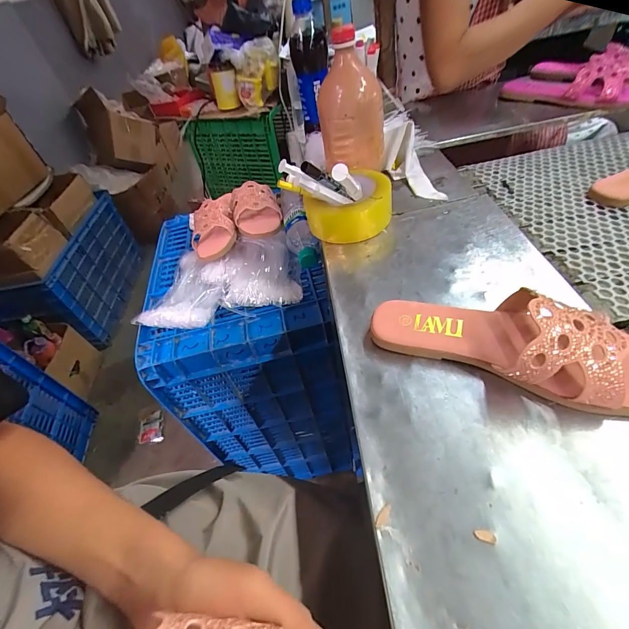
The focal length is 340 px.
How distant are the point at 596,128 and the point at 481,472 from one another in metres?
1.044

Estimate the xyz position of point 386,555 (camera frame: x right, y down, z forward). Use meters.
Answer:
(0.049, 0.163, 0.231)

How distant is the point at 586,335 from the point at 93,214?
1.875 meters

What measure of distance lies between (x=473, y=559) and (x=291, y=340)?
0.368 meters

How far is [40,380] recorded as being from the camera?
105.4 centimetres

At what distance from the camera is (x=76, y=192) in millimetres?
1547

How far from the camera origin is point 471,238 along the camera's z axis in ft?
1.391

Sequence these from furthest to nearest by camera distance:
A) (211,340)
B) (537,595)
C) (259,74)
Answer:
(259,74) → (211,340) → (537,595)

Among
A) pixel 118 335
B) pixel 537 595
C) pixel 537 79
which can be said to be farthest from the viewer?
pixel 118 335

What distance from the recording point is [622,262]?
0.401 metres

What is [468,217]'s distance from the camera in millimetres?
453

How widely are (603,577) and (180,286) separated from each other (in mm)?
614

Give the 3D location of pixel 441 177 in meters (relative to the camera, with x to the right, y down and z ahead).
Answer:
(0.199, -0.216, 0.535)

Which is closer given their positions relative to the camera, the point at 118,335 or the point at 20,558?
the point at 20,558

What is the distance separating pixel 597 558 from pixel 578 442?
75 millimetres

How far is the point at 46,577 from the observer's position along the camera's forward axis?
26.0 cm

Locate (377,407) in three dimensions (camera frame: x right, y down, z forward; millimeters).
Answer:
(56, 83, 303)

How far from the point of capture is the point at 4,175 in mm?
1291

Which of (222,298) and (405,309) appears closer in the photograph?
(405,309)

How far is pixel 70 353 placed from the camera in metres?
1.345

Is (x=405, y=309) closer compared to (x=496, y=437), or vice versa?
(x=496, y=437)

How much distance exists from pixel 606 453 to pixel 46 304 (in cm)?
162.5

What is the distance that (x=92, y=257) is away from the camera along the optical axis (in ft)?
5.127
